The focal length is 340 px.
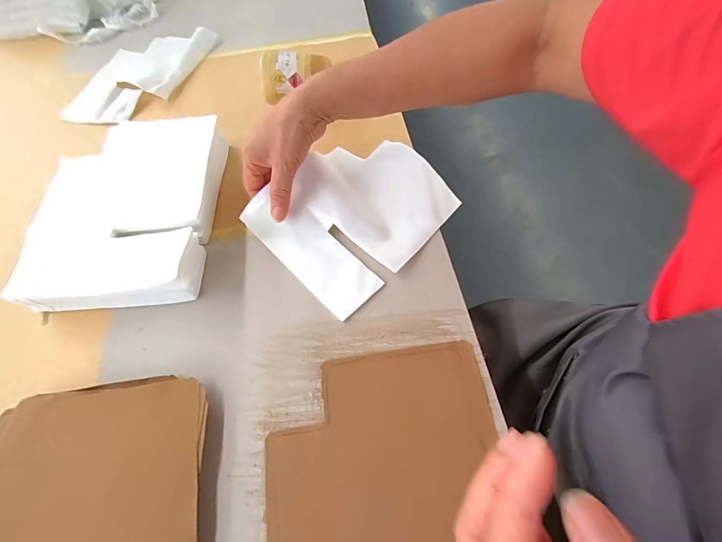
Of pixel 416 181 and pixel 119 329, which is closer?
pixel 119 329

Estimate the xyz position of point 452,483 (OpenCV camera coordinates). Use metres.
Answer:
(0.074, 0.171, 0.276)

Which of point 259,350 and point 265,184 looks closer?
point 259,350

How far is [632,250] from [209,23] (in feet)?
4.52

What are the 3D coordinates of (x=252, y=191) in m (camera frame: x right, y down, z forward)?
(-0.123, -0.090, 0.389)

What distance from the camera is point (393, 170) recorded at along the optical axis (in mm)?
437

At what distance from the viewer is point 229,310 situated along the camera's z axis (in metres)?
0.36

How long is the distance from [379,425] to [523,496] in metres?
0.19

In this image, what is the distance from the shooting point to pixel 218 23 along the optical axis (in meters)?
0.66

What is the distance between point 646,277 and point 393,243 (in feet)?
3.97

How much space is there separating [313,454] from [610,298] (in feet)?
4.30

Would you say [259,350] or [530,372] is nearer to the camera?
[259,350]

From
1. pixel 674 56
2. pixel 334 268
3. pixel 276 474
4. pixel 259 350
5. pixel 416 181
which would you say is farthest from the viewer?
pixel 416 181

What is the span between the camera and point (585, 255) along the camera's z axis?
1.22 metres

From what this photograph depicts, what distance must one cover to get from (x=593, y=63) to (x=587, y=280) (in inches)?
47.19

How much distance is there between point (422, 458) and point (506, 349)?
203mm

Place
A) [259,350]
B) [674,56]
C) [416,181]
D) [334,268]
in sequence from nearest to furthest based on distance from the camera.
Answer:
[674,56], [259,350], [334,268], [416,181]

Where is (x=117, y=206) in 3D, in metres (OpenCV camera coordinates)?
(-0.266, -0.070, 0.375)

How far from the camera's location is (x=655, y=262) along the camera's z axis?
1.14 m

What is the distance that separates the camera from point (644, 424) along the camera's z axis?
0.27 meters

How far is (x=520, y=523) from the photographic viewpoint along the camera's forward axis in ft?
0.40

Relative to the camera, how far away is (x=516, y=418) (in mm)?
399

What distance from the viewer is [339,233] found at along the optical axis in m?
0.38
